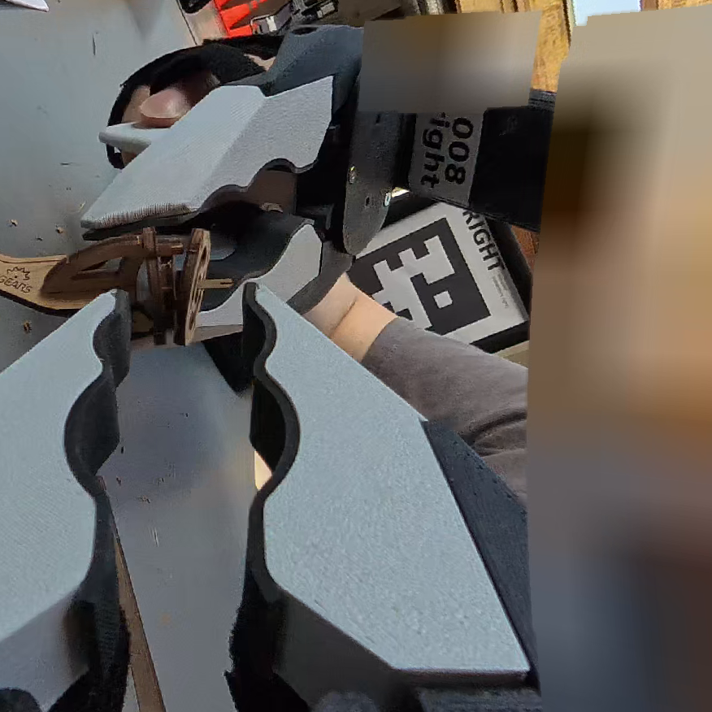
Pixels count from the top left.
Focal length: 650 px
**Need the closer of the surface at x=379, y=542 and the assembly at x=163, y=279 to the camera.**
The surface at x=379, y=542.

**The surface at x=106, y=541 vs the surface at x=108, y=415: is the first one nearer the camera? Write 1 for yes and 0 for no.**
1

**How much more remote from the camera is the surface at x=479, y=427 than the surface at x=253, y=683?**
19.0 centimeters.

**Between the surface at x=186, y=207 and the surface at x=193, y=664, which is further from where the shot was taken?**
The surface at x=193, y=664.

